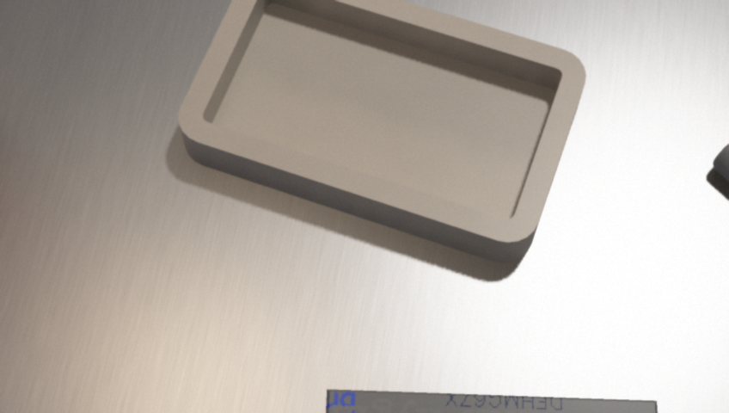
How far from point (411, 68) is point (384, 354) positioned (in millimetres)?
91

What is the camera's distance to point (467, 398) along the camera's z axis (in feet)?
1.071

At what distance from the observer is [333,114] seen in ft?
1.280

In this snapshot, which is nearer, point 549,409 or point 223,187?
point 549,409

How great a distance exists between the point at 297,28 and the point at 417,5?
39 mm

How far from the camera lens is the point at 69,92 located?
397 mm

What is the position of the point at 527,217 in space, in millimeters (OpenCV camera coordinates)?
(45, 3, 363)

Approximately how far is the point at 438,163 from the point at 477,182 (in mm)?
13

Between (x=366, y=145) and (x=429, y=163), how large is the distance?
19 mm

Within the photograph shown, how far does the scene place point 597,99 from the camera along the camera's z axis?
1.299 ft

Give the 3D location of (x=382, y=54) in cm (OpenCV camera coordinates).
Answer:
(0.5, -4.7, 39.9)

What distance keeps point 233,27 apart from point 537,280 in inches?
4.62

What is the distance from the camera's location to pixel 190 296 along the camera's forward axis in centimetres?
36.8

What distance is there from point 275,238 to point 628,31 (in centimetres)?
13.0

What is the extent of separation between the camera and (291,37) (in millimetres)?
402

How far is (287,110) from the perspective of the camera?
1.281ft

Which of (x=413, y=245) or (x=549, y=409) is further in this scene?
(x=413, y=245)

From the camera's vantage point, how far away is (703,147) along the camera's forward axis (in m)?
0.389

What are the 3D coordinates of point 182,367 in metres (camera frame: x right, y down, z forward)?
(-0.050, 0.045, 0.359)

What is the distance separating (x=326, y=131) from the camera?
0.388 m

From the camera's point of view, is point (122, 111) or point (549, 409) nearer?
point (549, 409)
